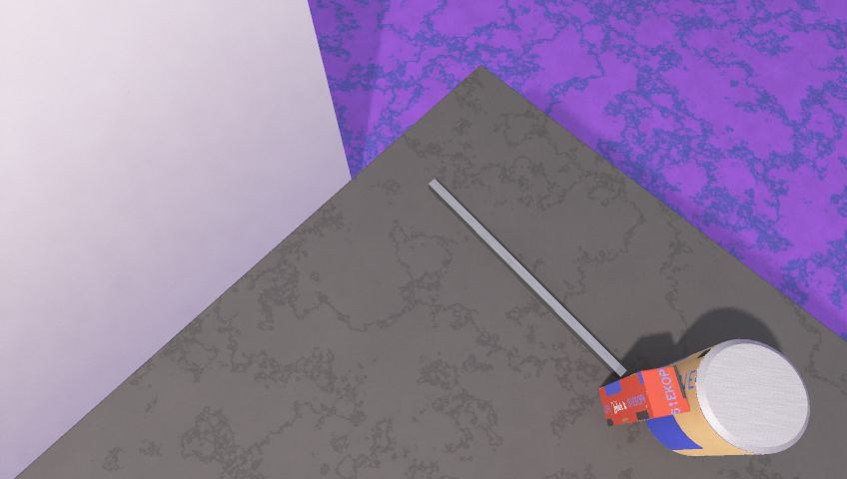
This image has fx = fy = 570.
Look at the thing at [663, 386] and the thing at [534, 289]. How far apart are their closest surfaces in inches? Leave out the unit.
0.2
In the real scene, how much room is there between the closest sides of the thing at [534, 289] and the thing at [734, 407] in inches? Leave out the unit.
0.7
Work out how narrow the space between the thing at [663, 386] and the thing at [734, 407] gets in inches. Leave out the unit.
0.2
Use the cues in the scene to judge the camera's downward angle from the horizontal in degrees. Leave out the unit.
69
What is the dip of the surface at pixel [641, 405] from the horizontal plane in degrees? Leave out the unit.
90
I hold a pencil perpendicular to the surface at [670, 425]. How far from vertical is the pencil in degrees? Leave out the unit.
90
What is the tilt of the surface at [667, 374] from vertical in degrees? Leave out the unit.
90
